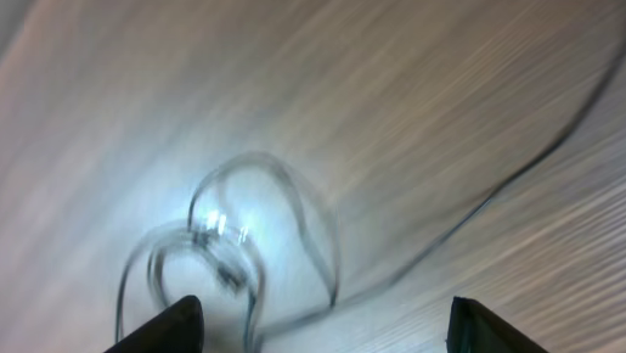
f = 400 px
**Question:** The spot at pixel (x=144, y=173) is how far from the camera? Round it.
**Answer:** 45 cm

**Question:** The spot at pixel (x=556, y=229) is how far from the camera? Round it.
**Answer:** 31 cm

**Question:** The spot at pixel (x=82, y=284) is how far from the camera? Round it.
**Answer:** 52 cm

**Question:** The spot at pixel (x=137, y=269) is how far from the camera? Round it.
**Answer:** 48 cm

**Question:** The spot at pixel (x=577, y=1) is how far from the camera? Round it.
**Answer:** 27 cm

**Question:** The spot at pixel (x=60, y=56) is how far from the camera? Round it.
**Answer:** 46 cm

